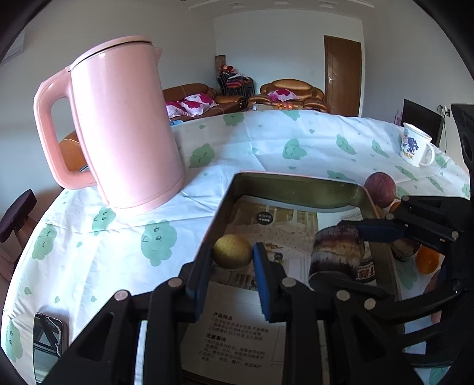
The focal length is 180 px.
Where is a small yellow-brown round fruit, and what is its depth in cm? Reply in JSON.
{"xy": [233, 250], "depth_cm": 11.4}
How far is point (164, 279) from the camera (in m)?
0.152
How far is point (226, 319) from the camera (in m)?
0.120
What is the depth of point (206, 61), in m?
3.138
